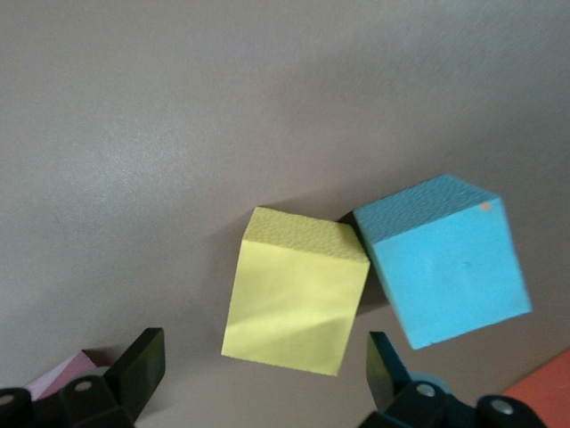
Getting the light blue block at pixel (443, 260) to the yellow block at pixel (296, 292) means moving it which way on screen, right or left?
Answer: left
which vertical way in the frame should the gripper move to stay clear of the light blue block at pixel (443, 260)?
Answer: down
